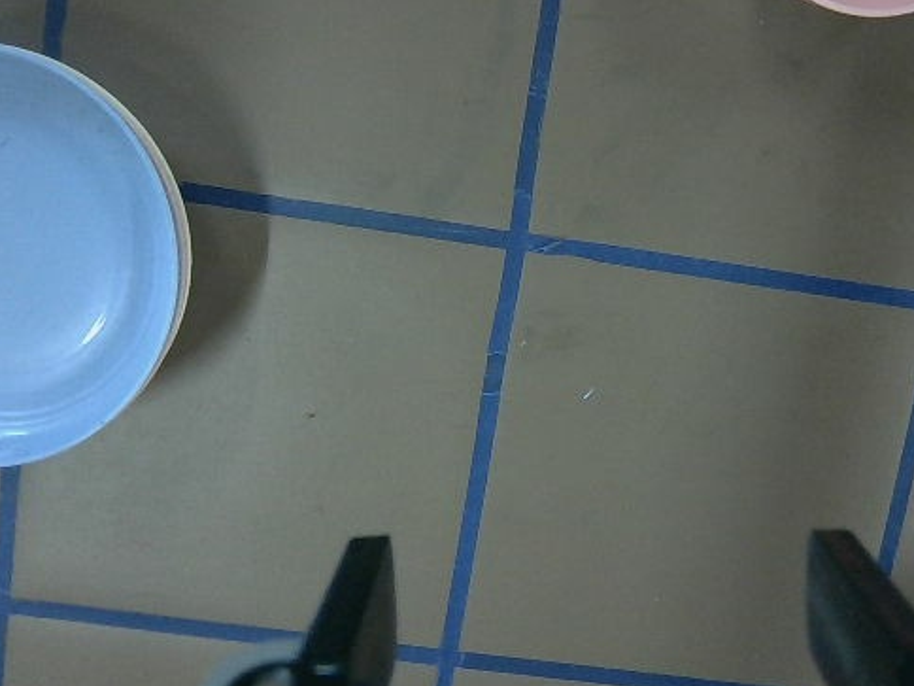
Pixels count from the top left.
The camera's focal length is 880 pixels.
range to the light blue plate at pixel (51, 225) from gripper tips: 38.8 centimeters.
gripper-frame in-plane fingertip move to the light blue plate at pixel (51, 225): Left: 25.8 centimeters, up: 4.3 centimeters.
